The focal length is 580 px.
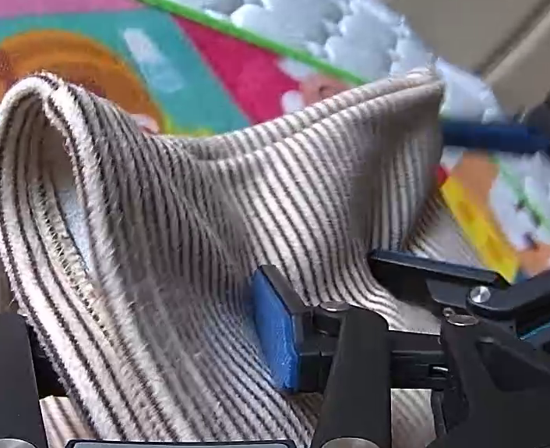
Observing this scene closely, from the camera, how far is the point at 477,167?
1.707 feet

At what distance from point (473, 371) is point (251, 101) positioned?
0.872ft

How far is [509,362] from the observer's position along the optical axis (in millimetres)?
91

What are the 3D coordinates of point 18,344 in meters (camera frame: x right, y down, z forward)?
(-0.041, 0.021, 0.088)

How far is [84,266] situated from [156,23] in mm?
233

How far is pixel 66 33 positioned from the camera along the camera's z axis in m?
0.25

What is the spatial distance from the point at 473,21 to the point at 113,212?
2.216 feet

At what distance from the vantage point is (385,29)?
24.31 inches

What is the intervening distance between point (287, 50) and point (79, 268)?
31.7cm

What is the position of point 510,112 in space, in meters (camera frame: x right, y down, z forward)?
(0.321, -0.139, 0.733)

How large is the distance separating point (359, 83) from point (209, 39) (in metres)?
0.15

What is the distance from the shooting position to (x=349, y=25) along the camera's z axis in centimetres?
55.0

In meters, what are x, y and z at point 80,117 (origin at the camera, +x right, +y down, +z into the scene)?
(-0.040, -0.022, 0.116)

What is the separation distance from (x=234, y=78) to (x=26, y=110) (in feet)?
0.75

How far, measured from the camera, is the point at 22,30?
0.23m

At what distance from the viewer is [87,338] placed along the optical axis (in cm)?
10.9

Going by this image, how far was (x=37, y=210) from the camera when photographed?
0.387ft

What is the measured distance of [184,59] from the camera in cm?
30.9
